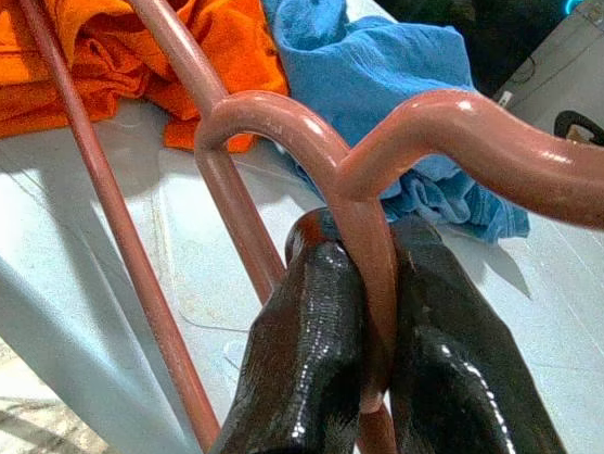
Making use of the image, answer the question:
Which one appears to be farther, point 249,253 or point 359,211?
point 249,253

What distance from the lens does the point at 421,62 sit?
0.918 ft

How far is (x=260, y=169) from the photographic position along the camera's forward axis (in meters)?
0.258

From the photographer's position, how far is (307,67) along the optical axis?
24.8 cm

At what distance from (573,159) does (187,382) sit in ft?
0.433

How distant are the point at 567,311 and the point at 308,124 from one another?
371 millimetres

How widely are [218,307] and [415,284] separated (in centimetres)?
12.6

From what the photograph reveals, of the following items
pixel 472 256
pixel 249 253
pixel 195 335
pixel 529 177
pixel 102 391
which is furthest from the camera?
pixel 472 256

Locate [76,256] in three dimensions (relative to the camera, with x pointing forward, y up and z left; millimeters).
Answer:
(163, -11, 83)

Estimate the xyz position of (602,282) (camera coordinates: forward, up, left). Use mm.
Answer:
(451, -59, -315)

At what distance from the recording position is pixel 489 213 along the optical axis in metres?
0.320

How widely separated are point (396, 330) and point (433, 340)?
12 millimetres

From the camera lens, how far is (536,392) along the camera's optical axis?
6.1cm

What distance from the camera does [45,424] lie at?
2.471 ft

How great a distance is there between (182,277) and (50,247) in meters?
0.048

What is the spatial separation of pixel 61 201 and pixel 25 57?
64mm

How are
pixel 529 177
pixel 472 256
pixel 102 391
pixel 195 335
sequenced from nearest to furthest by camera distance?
pixel 529 177, pixel 102 391, pixel 195 335, pixel 472 256

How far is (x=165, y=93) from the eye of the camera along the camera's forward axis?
0.232m

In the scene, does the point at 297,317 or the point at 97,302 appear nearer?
the point at 297,317

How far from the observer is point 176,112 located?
237mm

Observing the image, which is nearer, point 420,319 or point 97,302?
point 420,319

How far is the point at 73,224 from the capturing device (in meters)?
0.171

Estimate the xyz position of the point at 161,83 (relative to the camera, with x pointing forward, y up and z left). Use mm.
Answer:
(233, 76, 75)
